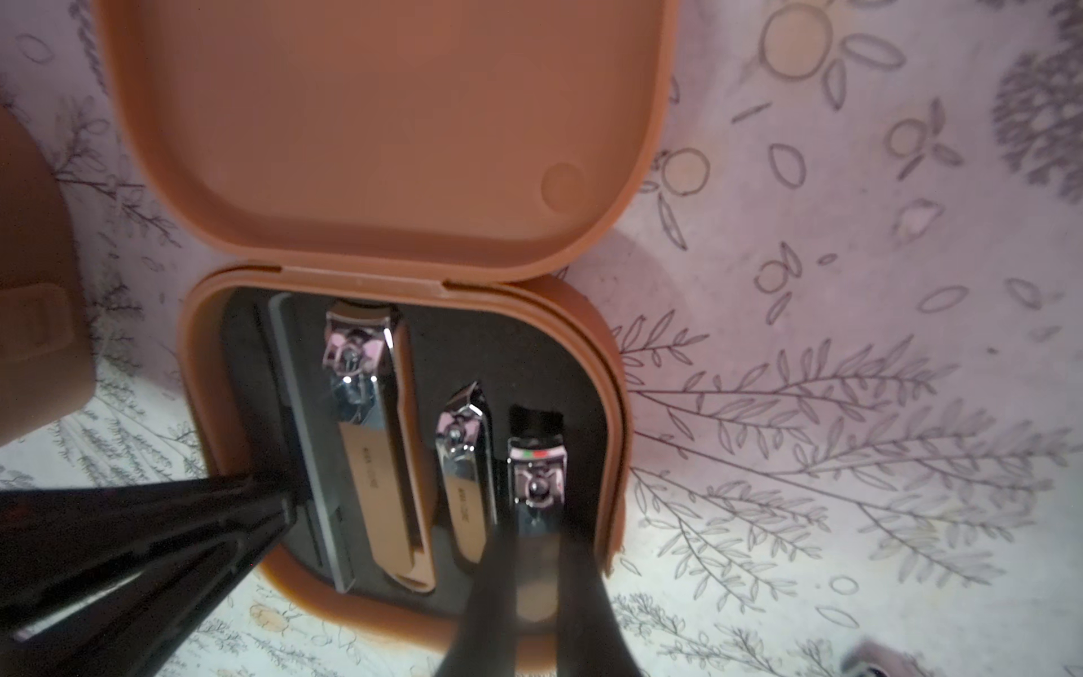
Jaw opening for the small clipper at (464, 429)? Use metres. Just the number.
0.012
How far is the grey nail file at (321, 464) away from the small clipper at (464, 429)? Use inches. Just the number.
1.8
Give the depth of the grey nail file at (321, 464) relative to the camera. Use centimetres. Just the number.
10.3
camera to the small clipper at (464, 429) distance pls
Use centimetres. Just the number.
8.8
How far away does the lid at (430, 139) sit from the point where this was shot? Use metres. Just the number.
0.071
